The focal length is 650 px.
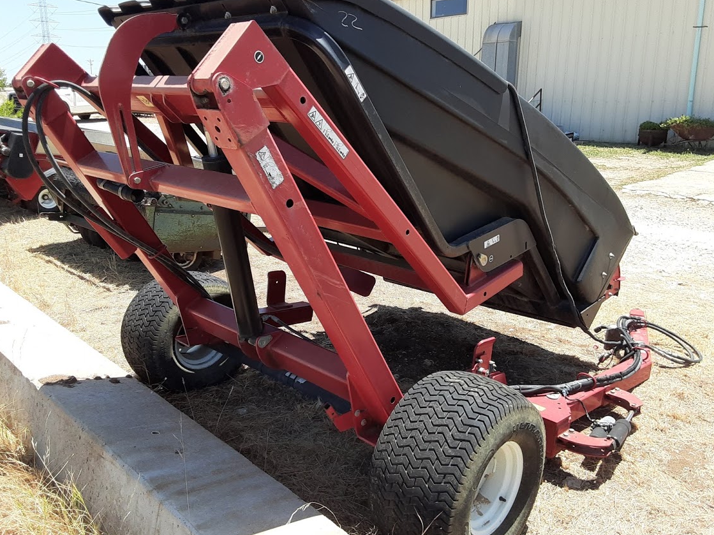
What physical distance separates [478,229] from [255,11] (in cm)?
136

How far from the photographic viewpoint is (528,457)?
8.82ft

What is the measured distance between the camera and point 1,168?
782 centimetres

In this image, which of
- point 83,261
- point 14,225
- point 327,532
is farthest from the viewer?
point 14,225

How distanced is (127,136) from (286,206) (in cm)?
78

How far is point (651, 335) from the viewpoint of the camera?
4.77 metres

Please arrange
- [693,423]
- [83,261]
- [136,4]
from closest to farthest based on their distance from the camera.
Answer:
1. [136,4]
2. [693,423]
3. [83,261]

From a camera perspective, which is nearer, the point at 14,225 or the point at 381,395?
the point at 381,395

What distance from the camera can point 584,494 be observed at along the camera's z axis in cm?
299

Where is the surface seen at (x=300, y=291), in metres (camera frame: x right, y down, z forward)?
(-0.52, 0.22, 5.92)

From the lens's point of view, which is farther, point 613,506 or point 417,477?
point 613,506

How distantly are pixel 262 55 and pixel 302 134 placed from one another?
311mm

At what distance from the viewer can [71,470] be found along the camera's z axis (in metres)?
2.90

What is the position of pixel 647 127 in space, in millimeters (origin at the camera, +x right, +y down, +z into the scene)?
(7076, -3398, 15641)

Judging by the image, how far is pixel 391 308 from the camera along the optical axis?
17.6 feet

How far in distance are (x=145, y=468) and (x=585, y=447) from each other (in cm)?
195

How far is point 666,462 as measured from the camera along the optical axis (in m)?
3.26

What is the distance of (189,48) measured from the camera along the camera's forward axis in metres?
2.69

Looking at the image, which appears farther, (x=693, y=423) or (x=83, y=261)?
(x=83, y=261)

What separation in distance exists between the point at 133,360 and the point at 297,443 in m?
1.08

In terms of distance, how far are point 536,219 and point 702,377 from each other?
6.16 ft

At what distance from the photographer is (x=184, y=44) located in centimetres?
262

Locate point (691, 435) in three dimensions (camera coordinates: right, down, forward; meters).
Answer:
(1.81, 0.91, 3.49)
